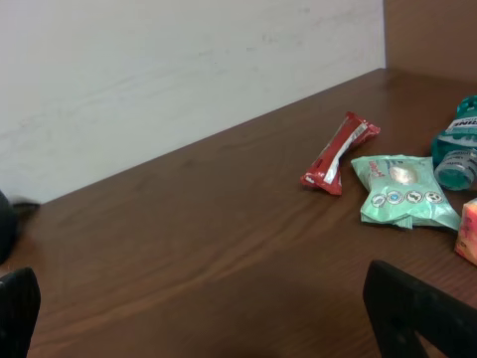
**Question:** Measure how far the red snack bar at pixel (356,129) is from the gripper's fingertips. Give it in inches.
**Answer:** 15.8in

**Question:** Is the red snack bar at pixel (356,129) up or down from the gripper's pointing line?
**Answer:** down

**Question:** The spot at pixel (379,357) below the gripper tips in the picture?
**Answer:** yes

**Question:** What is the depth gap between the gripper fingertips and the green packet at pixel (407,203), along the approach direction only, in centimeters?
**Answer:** 18.4cm

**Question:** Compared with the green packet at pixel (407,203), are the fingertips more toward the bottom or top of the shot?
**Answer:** bottom

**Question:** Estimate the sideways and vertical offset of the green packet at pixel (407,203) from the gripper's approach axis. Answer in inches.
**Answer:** right: 7.5in, down: 2.8in

